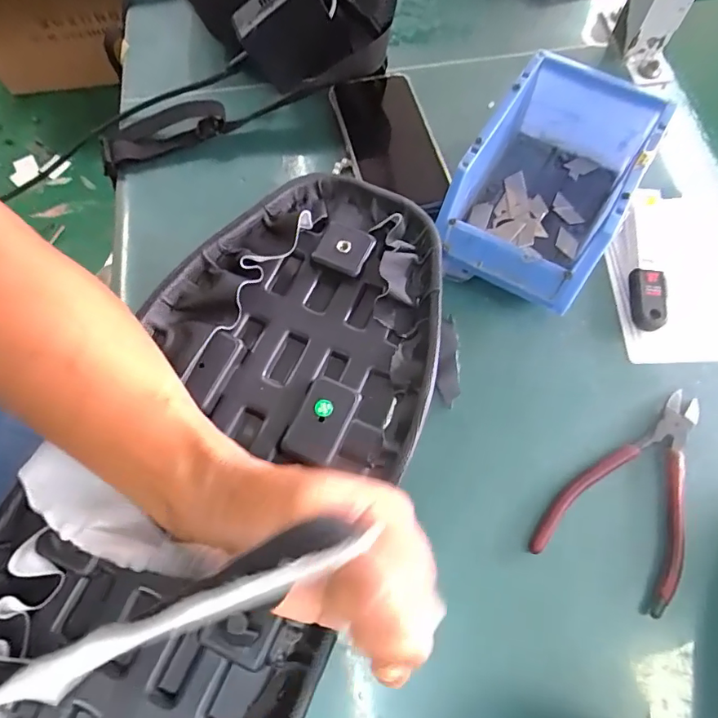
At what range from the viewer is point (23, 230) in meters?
0.255

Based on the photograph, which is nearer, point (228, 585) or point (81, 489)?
point (228, 585)

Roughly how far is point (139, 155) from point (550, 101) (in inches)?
14.67

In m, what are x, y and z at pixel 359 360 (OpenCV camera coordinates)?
(0.000, 0.001, 0.311)

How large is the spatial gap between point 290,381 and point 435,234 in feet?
0.457

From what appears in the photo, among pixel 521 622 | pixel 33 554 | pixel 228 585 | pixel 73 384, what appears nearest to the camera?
pixel 228 585

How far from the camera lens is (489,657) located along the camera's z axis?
0.335 m

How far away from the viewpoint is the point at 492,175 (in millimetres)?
449

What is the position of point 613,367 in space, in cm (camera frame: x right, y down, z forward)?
(19.9, 0.7, 38.8)

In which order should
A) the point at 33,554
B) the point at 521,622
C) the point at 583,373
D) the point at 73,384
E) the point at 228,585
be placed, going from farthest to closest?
the point at 583,373
the point at 521,622
the point at 33,554
the point at 73,384
the point at 228,585

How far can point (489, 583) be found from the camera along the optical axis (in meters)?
0.344

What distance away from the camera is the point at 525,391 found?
376 millimetres

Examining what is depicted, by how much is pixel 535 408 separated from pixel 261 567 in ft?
0.853

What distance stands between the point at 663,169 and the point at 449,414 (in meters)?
0.294

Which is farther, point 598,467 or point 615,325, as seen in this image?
point 615,325

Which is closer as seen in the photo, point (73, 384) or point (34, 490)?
point (73, 384)

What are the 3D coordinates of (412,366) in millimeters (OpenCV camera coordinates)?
(33, 5, 303)

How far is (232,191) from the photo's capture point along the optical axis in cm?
48.2

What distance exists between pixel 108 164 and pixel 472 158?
32.2 cm

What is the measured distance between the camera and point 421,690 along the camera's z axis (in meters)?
0.338

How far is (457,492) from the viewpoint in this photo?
354mm

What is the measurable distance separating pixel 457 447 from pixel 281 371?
0.467ft

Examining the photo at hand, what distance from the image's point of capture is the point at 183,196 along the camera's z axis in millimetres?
487
